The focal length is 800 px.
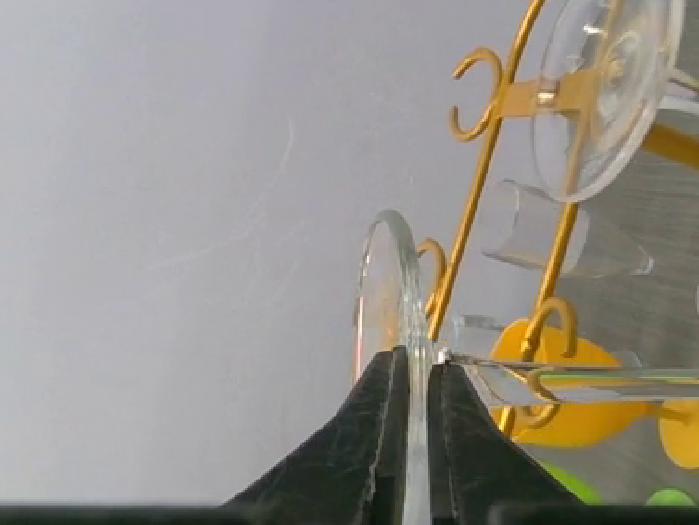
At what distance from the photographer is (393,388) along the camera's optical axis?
12.0 centimetres

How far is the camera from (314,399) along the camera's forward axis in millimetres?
848

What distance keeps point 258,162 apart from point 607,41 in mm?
616

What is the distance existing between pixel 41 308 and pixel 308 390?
0.878 ft

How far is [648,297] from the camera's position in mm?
686

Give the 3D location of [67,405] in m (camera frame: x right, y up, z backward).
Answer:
(-0.264, -0.136, -0.787)

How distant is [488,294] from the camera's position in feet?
2.884

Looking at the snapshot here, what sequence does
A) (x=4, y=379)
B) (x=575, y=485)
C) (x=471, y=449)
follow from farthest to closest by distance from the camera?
(x=4, y=379)
(x=575, y=485)
(x=471, y=449)

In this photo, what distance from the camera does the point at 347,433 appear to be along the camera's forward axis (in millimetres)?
102

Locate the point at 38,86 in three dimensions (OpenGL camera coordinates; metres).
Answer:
(-0.273, 0.155, -0.744)

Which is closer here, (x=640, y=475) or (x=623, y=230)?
(x=640, y=475)

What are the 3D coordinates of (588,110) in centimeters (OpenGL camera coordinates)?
(6.3, 4.0, -20.7)

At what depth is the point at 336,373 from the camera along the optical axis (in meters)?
0.850

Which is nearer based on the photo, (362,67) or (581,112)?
(581,112)

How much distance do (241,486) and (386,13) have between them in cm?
50.6

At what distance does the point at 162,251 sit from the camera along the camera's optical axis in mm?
790

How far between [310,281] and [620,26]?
2.114 feet

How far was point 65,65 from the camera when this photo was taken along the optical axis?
2.452 ft

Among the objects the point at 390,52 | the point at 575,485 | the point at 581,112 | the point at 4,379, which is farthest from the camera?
the point at 390,52

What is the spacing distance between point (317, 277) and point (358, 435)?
0.732 m

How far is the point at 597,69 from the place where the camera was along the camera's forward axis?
0.208 m

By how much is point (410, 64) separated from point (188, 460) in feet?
1.515
